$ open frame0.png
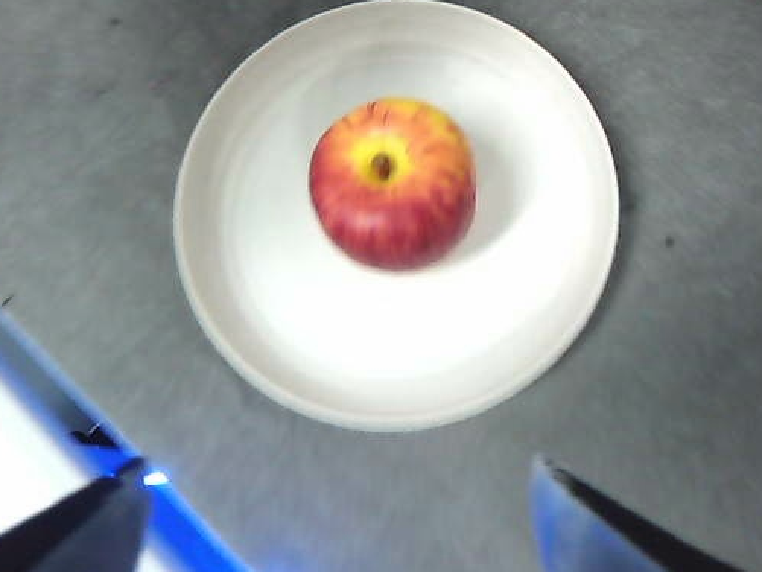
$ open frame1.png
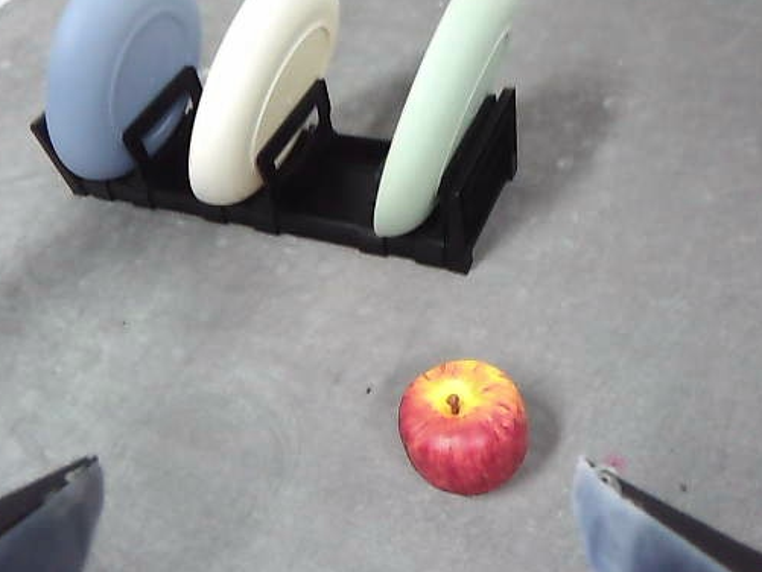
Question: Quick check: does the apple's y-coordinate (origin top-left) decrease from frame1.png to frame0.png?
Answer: yes

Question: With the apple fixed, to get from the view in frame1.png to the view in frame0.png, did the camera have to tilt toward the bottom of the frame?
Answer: yes

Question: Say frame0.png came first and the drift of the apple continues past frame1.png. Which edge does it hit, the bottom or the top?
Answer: the bottom

